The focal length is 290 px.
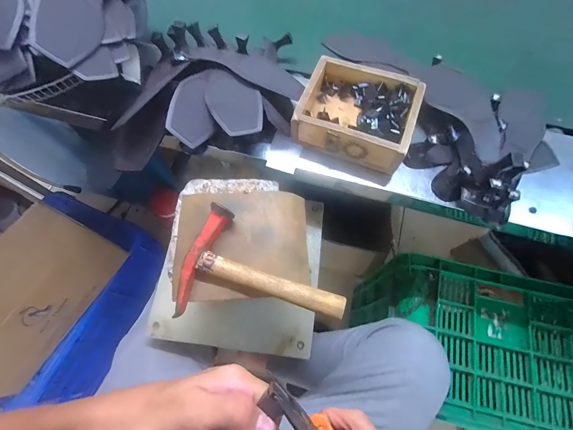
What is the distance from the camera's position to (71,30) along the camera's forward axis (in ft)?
1.437

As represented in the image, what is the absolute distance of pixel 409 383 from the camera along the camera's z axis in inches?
17.01

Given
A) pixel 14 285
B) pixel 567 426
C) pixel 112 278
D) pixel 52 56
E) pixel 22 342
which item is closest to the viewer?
pixel 52 56

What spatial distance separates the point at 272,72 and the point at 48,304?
2.548ft

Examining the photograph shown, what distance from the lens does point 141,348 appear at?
0.504 m

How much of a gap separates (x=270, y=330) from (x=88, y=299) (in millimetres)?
661

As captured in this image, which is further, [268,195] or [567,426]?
[567,426]

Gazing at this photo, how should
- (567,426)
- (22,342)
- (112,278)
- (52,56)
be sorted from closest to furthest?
(52,56)
(567,426)
(22,342)
(112,278)

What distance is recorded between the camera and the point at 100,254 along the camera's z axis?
830 millimetres

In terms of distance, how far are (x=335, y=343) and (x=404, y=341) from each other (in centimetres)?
14.9

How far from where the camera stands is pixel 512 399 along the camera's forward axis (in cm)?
55.6

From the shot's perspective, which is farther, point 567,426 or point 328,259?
point 328,259

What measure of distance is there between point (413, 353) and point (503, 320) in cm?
31.1

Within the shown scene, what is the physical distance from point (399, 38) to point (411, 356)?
0.652 m

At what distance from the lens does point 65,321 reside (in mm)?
812

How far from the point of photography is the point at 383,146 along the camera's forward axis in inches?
17.37

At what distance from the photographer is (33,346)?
2.441ft

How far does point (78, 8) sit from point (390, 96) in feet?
1.659

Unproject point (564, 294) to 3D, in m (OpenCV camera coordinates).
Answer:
(0.575, 0.164, 0.609)

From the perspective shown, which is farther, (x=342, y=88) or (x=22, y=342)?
(x=22, y=342)

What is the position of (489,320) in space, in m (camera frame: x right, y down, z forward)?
(0.424, 0.220, 0.618)

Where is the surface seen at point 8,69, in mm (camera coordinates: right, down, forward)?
(-381, -200, 405)

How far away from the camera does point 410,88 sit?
18.91 inches
